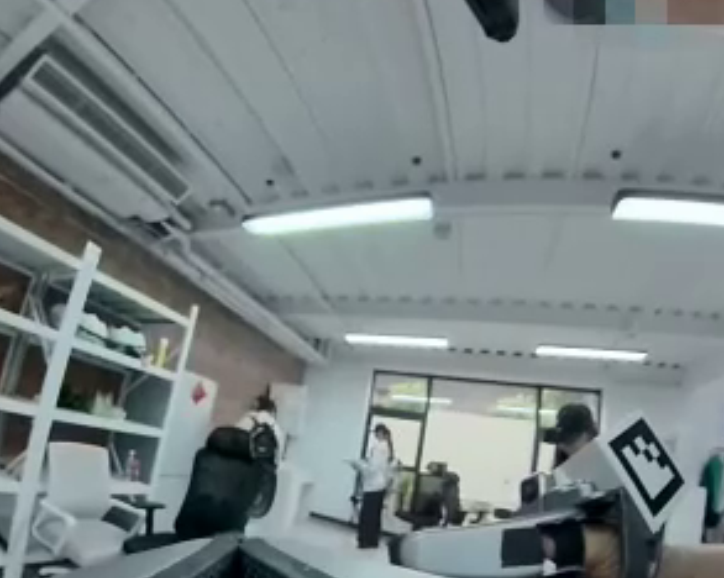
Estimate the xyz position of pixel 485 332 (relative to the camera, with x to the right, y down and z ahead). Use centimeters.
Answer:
(137.5, 44.9, 430.3)

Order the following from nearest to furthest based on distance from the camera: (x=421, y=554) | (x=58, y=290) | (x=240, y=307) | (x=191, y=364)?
(x=421, y=554)
(x=58, y=290)
(x=191, y=364)
(x=240, y=307)

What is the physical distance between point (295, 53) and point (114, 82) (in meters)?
1.033

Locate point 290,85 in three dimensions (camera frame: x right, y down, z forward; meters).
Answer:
(-0.314, -1.076, 1.882)

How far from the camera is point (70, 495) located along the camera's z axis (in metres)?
1.327

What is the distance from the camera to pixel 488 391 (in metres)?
5.595

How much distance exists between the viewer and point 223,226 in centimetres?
284.6

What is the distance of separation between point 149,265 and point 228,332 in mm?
1384

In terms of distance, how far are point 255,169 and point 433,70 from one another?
129.6 centimetres

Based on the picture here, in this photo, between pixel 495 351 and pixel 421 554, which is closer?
pixel 421 554

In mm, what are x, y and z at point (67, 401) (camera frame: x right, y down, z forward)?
(-1677, 628, 1638)

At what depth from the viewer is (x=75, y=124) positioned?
5.379ft

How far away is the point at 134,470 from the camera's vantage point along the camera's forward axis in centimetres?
194.8

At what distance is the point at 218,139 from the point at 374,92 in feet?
3.239

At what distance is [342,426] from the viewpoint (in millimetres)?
5594

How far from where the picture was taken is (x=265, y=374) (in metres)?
4.824

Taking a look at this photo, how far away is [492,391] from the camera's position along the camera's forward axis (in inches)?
219.61

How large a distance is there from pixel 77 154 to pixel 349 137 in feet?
5.363

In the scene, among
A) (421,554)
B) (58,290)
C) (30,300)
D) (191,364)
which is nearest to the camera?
(421,554)

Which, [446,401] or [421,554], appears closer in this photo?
[421,554]

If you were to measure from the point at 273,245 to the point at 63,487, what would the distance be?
2669mm

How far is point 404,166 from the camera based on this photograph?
2427 millimetres

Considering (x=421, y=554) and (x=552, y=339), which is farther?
(x=552, y=339)
